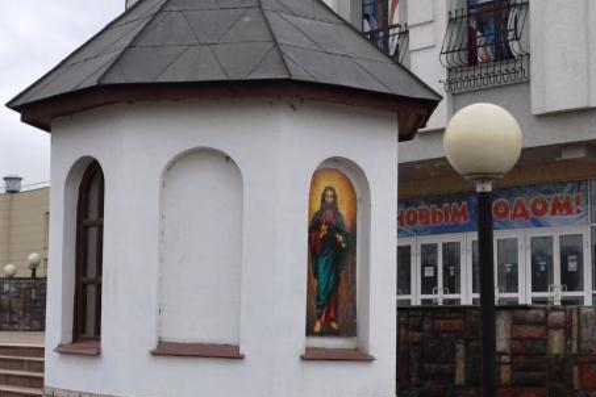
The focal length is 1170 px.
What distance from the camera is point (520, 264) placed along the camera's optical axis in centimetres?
2221

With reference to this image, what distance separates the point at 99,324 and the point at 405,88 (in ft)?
10.8

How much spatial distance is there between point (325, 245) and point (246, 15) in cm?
206

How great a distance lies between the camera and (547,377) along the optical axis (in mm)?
10600

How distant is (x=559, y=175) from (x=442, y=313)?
35.1ft

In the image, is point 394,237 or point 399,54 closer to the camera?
point 394,237

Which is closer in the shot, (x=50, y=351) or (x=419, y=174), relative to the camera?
(x=50, y=351)

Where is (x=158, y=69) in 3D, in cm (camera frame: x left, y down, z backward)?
(111, -103, -920)

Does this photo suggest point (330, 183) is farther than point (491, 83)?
No

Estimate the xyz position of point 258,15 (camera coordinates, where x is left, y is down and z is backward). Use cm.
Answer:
(33, -154, -977)

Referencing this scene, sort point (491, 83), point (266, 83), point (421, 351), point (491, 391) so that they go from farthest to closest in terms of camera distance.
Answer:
point (491, 83)
point (421, 351)
point (266, 83)
point (491, 391)

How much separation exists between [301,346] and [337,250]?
90 cm

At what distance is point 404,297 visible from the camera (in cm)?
2428

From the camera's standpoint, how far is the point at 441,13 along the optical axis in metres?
21.0

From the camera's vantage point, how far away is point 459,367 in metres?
11.3

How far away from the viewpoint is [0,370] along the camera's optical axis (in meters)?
15.3

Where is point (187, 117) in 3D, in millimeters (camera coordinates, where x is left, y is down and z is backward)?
(882, -646, -9261)

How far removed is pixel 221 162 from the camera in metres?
9.32

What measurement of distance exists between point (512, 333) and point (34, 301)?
775 inches

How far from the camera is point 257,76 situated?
29.3 ft

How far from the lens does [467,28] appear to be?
20779 mm

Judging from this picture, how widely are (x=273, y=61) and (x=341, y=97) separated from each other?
0.65 meters

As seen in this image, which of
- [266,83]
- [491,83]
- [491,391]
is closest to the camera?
[491,391]
